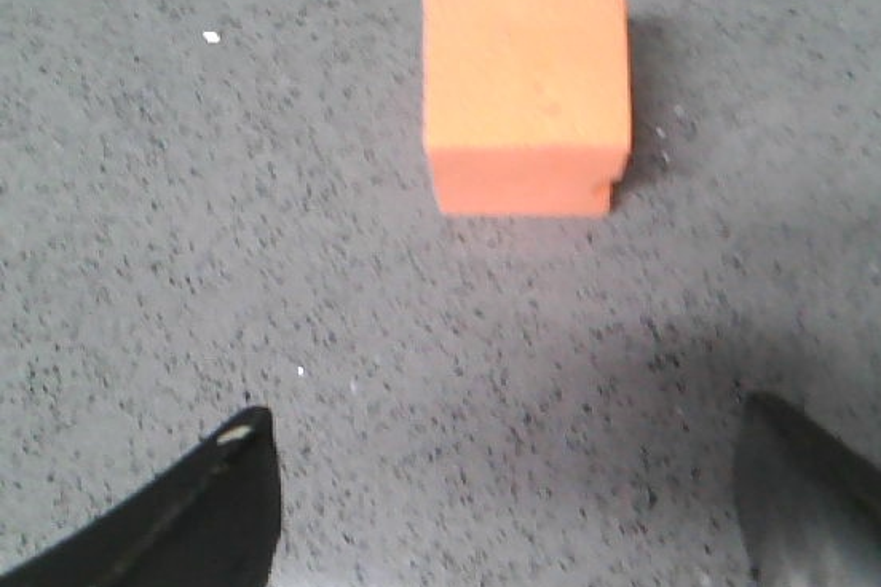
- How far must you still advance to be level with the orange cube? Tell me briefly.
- 0.115 meters ahead.
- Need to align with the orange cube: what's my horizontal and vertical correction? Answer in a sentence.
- It needs 0.004 meters right and 0.031 meters up.
